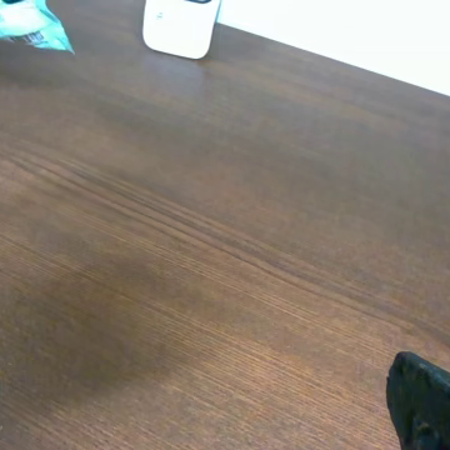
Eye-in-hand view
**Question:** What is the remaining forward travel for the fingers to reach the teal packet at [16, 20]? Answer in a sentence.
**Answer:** Along where the gripper points, the separation between its tips and the teal packet at [16, 20] is 25.7 cm.

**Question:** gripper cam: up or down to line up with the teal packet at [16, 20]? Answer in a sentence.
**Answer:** To point right at the teal packet at [16, 20], the image-frame shift for the gripper is up.

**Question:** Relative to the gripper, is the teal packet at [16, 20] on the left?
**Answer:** yes

